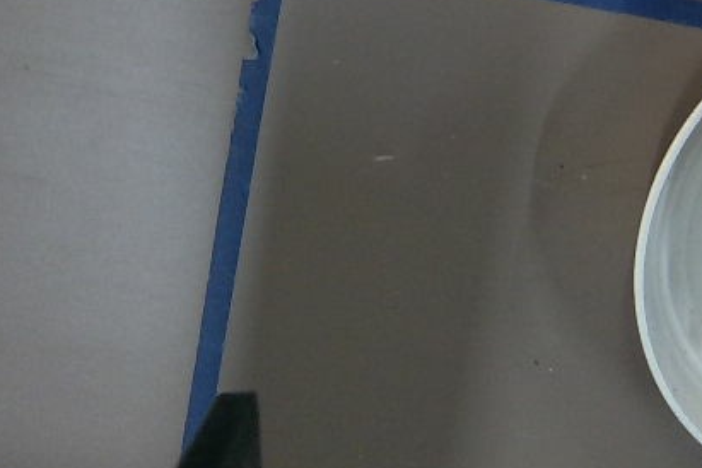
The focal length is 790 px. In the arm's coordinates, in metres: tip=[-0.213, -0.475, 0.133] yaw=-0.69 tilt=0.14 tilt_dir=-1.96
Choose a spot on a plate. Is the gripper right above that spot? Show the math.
Plate: pixel (684, 280)
Going straight down, the gripper lands at: (448, 192)
Error right in the image ≈ 0.088 m
Error up in the image ≈ -0.035 m
Image right, in the arm's axes = (cos(yaw), sin(yaw)) = (cos(-0.69), sin(-0.69)) = (0.771, -0.637)
Image up, in the arm's axes = (-sin(yaw), cos(yaw)) = (0.637, 0.771)
Move = error right * image right + error up * image up = 0.088 * (0.771, -0.637) + (-0.035) * (0.637, 0.771) = (0.046, -0.083) m
Target = tip + move = (-0.213, -0.475) + (0.046, -0.083) = (-0.167, -0.558) m
Length of the move = sqrt(0.046^2 + (-0.083)^2) = 0.095 m
Lined up (within 0.02 m)? 0.095 >= 0.02, so no
